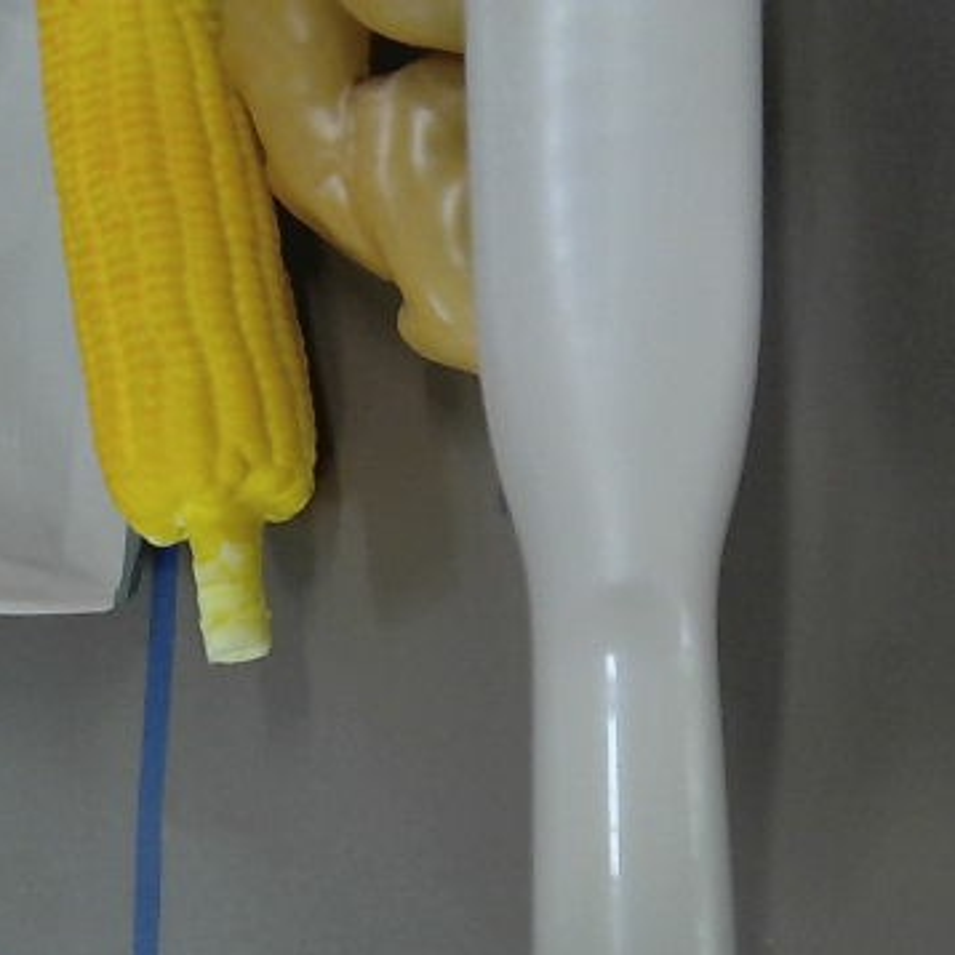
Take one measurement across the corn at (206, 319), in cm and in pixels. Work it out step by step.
Real size ≈ 4.5 cm
Edge pixels: (78, 341), (291, 306)
Size in the image = sqrt((291 - 78)^2 + (341 - 306)^2) = 216 px
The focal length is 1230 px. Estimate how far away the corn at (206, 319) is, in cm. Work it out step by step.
Distance = focal length * real size / size in the image = 1230 * 4.5 / 216 = 25.6 cm
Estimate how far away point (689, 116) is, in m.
0.139
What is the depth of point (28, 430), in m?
0.338
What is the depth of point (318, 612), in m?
0.291
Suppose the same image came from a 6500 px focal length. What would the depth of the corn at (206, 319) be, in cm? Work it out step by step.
Distance = focal length * real size / size in the image = 6500 * 4.5 / 216 = 135.4 cm
